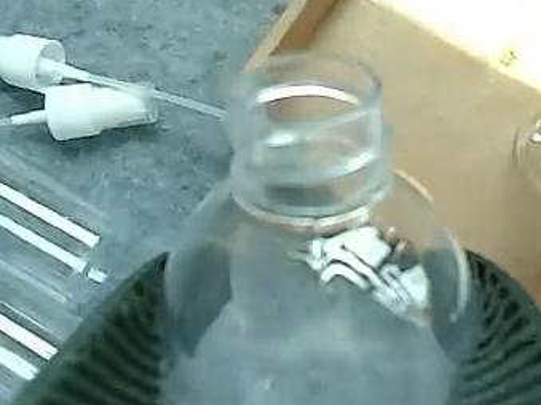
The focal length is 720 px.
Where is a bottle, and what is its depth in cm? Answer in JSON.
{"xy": [319, 279], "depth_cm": 9.7}
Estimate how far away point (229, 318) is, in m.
0.100
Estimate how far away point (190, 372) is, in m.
0.100
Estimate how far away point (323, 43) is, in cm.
31.8
